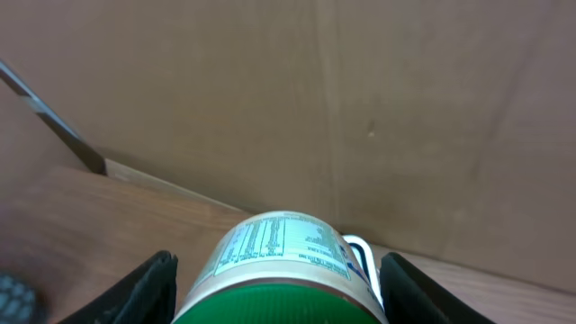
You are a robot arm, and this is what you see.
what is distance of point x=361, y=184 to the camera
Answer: 0.363 m
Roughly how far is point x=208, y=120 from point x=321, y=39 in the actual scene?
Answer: 0.214 m
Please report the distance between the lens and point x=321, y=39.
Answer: 0.243 m
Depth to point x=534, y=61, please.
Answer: 0.192 m
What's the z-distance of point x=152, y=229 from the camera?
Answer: 0.545 m
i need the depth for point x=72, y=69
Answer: 0.461 m
